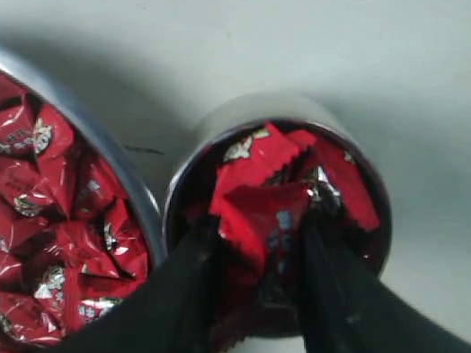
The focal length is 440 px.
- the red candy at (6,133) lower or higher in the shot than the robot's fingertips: higher
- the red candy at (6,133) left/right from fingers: left by 10.1 centimetres
